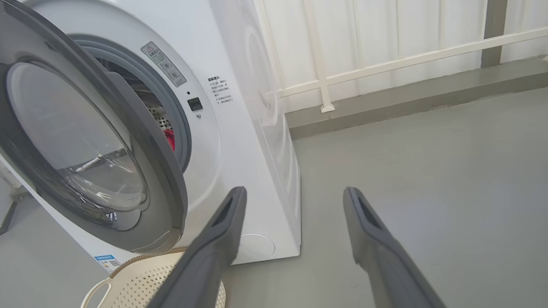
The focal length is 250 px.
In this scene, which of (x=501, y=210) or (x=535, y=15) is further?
(x=535, y=15)

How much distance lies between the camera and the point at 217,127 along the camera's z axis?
449mm

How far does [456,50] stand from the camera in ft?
3.248

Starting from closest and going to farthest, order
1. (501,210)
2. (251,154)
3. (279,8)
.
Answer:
(251,154)
(501,210)
(279,8)

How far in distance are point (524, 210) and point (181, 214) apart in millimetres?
740

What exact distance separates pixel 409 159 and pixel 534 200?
345 mm

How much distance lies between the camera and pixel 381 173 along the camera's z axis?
0.798 meters

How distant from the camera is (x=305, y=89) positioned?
1069 mm

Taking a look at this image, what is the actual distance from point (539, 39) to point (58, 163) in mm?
1854

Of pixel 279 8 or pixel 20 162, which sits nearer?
pixel 20 162

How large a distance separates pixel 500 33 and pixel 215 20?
1304mm

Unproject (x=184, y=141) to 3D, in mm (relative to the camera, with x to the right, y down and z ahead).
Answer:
(-169, -25, 471)

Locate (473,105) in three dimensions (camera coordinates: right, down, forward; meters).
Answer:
(0.884, -0.215, 0.996)

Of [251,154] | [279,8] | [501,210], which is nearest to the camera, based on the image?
[251,154]

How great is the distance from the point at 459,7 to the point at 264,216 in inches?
46.51

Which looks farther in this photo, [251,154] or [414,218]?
[414,218]

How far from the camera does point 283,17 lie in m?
0.972

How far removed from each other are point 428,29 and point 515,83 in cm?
44.7

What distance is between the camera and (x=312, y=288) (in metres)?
0.526

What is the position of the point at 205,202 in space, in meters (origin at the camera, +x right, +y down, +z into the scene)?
(-0.144, 0.104, 0.527)

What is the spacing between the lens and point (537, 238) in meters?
0.448

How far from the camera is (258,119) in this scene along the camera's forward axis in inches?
18.44

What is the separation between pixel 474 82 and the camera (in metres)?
1.012
